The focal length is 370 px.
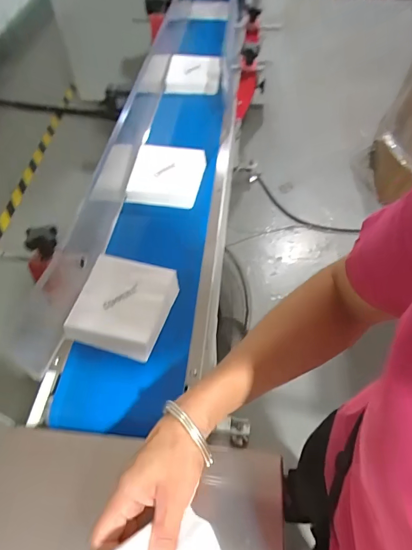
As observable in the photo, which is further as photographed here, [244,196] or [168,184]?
[244,196]

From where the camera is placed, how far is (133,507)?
298 millimetres

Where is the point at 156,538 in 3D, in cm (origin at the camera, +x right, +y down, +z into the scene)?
(-3.7, 19.8, 28.2)

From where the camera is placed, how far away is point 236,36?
3.109 feet

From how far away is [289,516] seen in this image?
105.7 cm

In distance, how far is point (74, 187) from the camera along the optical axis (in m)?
1.993

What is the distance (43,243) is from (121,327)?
0.477 feet

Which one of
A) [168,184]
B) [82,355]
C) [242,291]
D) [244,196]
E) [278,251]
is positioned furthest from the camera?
[244,196]

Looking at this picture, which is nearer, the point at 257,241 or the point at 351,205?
the point at 257,241

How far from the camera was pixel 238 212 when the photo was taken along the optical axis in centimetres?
182.5

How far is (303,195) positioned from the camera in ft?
6.629

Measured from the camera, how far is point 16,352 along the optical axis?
0.469 m

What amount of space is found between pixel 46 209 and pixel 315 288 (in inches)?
69.39

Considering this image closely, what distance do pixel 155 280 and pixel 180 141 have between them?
23.31 inches

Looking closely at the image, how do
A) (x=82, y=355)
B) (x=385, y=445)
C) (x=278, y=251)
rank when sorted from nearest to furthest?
(x=385, y=445)
(x=82, y=355)
(x=278, y=251)

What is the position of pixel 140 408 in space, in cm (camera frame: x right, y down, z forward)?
(-7.8, 15.9, 44.7)

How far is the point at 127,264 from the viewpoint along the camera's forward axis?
1.762 ft

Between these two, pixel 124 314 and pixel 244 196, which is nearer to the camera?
pixel 124 314

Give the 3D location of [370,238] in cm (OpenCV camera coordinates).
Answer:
(12.8, -2.8, 29.2)

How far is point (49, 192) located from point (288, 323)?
1827 millimetres

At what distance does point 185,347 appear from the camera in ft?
1.618

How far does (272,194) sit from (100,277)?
156.2 centimetres

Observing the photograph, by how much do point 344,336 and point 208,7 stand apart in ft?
3.710
